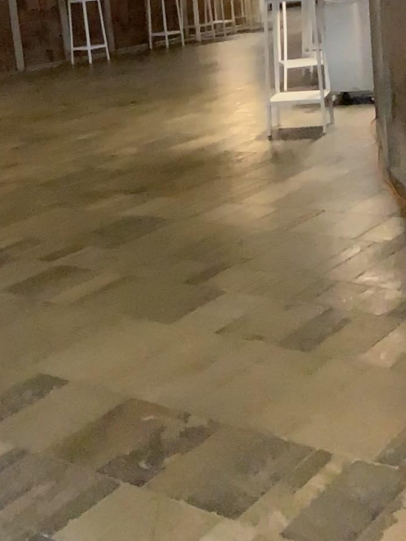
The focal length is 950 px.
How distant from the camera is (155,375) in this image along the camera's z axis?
11.6 ft

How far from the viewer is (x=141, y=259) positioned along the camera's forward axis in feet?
16.0

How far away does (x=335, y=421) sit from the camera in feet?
10.2

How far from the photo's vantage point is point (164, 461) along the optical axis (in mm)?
2938

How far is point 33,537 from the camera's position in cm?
260

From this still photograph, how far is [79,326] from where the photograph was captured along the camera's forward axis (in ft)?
13.3

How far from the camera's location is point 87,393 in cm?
343
